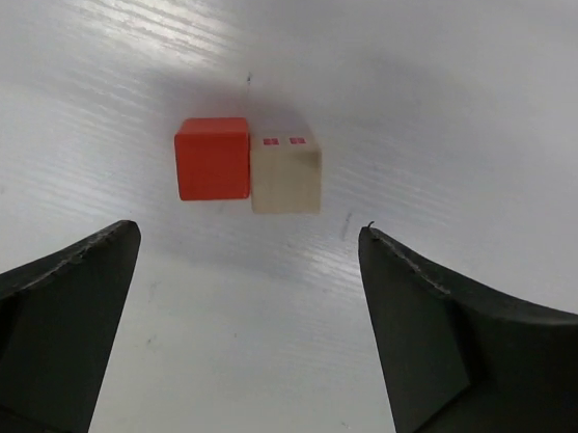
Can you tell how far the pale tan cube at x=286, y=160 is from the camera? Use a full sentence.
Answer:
Relative to the camera, the pale tan cube at x=286, y=160 sits at a depth of 17.0 centimeters.
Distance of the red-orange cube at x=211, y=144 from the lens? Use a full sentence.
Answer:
Measured from the camera, the red-orange cube at x=211, y=144 is 16.6 centimeters away.
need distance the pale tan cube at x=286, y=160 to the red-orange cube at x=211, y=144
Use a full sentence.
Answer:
The direct distance between the pale tan cube at x=286, y=160 and the red-orange cube at x=211, y=144 works out to 3.2 centimeters.
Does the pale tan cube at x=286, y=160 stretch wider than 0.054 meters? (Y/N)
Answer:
N
